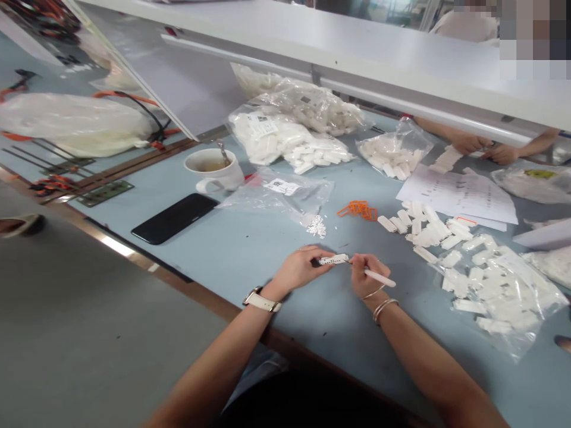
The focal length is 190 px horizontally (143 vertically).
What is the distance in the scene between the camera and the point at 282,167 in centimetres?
60.5

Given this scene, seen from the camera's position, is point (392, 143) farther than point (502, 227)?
Yes

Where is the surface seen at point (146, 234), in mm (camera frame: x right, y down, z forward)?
(-279, 58, 538)

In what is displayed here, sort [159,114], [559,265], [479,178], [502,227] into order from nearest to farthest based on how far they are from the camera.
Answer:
1. [559,265]
2. [502,227]
3. [479,178]
4. [159,114]

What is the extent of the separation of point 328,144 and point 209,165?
1.017ft

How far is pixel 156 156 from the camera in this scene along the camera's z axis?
28.50 inches

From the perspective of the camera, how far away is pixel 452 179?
1.475 feet

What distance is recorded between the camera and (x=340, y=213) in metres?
0.46

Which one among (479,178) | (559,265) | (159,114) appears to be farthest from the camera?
(159,114)

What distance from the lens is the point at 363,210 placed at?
446mm

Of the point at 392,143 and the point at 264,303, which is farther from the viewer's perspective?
the point at 392,143

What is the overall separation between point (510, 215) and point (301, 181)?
1.823ft

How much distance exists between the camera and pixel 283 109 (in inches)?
23.11

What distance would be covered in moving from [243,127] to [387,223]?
1.659 feet

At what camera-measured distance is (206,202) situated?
1.797 feet

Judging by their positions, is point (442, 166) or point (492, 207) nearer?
point (492, 207)

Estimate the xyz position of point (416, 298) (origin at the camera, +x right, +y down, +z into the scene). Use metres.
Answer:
(0.255, 0.228, 0.320)

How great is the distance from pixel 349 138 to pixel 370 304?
2.232 feet

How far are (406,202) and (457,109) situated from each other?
0.33 meters

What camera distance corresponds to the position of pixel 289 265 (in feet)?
1.15

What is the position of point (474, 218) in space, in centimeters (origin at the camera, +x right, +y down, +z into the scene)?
(46.5, 1.6, 35.1)

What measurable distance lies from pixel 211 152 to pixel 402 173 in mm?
494

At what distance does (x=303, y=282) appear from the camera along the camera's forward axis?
0.34 meters
